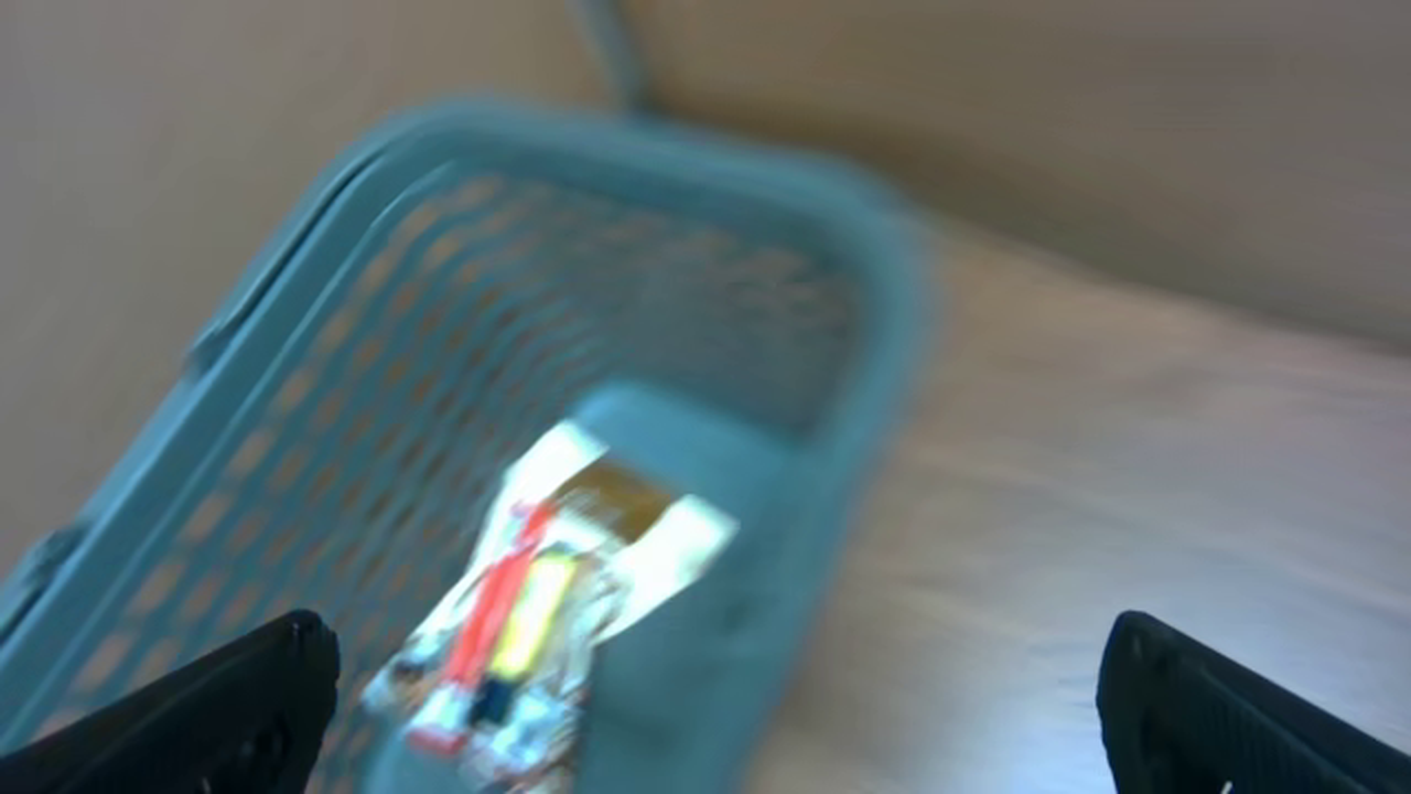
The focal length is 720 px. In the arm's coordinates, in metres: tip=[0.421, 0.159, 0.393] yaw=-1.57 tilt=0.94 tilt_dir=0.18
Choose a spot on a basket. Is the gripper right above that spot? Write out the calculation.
Basket: pixel (536, 265)
Spot straight below the gripper: (852, 731)
Error right in the image ≈ -0.160 m
Error up in the image ≈ 0.251 m
Image right, in the arm's axes = (cos(yaw), sin(yaw)) = (cos(-1.57), sin(-1.57)) = (0.001, -1.000)
Image up, in the arm's axes = (-sin(yaw), cos(yaw)) = (1.000, 0.001)
Move = error right × image right + error up × image up = -0.160 × (0.001, -1.000) + 0.251 × (1.000, 0.001) = (0.251, 0.160) m
New position = tip + move = (0.421, 0.159) + (0.251, 0.160) = (0.672, 0.319) m
Distance to move = √(0.251² + 0.160²) = 0.298 m
Lined up (within 0.02 m)? 0.298 ≥ 0.02, so no
